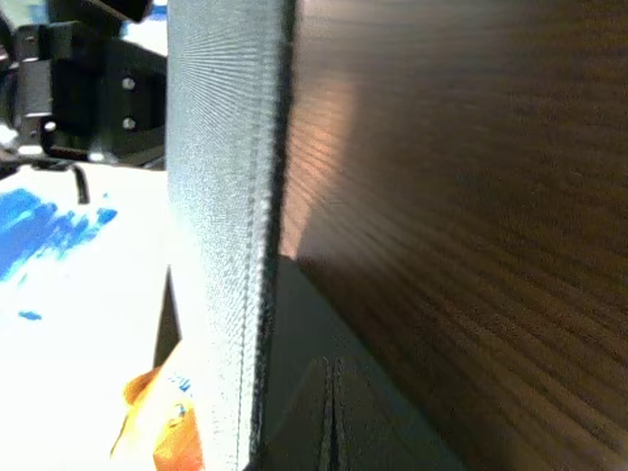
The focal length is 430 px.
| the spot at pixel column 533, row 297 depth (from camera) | 12.4 centimetres. |
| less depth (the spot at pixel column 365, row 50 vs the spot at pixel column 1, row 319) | The spot at pixel column 365, row 50. |
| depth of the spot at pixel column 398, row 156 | 19.2 centimetres. |
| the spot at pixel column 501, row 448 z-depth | 12.9 centimetres. |
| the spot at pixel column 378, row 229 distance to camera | 20.0 centimetres. |
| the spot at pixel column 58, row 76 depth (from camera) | 21.1 centimetres. |
